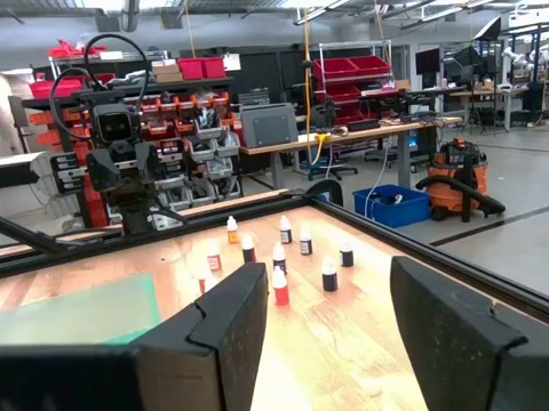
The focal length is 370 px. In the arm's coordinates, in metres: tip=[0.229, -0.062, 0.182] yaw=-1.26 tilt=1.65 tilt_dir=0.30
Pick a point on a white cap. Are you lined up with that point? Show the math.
White cap: pixel (278, 275)
Where the gripper would land if it went straight down: below the image
Error right in the image ≈ -0.050 m
Error up in the image ≈ 0.314 m
Image right, in the arm's axes = (cos(yaw), sin(yaw)) = (cos(-1.26), sin(-1.26)) = (0.306, -0.952)
Image up, in the arm's axes = (-sin(yaw), cos(yaw)) = (0.952, 0.306)
Move = error right × image right + error up × image up = -0.050 × (0.306, -0.952) + 0.314 × (0.952, 0.306) = (0.284, 0.144) m
Target = tip + move = (0.229, -0.062) + (0.284, 0.144) = (0.513, 0.082) m
Distance to move = √(0.284² + 0.144²) = 0.318 m
Lined up (within 0.02 m)? 0.318 ≥ 0.02, so no
